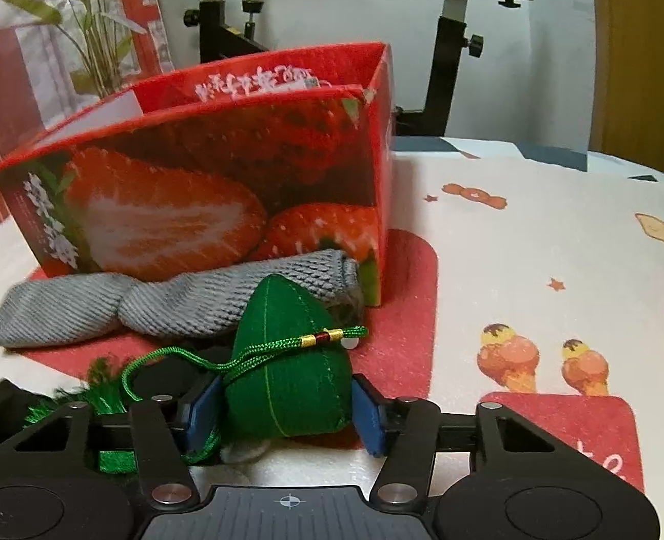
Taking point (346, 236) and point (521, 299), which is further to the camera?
point (521, 299)

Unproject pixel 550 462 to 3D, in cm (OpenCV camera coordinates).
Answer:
(4.8, 3.9, 6.5)

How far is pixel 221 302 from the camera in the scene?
0.637 feet

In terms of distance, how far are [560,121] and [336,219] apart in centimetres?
78.8

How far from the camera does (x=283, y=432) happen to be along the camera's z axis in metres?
0.140

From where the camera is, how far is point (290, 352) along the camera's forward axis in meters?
0.141

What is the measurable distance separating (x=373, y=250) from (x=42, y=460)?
0.174 meters

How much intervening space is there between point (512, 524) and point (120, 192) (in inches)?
9.51

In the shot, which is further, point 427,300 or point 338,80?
point 338,80

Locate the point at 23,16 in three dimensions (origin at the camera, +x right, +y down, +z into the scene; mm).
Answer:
(-501, -451, 380)

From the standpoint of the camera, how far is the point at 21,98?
43.4 cm

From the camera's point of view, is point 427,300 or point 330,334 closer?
point 330,334

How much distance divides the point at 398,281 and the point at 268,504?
198mm

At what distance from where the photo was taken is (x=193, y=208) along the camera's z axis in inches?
8.05

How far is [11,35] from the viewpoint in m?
0.371

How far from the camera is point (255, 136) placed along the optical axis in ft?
0.559

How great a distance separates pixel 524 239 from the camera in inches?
10.46

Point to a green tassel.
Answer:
(96, 387)
